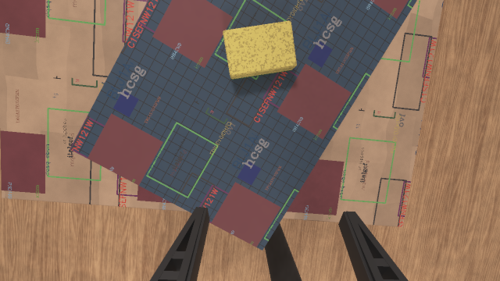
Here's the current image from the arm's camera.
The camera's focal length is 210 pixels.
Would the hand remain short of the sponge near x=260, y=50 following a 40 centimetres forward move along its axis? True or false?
False
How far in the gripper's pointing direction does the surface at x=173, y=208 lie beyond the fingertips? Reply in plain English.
Approximately 16.2 centimetres.
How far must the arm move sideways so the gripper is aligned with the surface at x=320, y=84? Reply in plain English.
From here, 9.9 centimetres to the right.
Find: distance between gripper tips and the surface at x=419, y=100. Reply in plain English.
Estimated at 41.0 centimetres.
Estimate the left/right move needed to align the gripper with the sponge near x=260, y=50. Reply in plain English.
Looks like 0.7 centimetres to the left.
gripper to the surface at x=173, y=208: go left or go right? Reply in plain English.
left
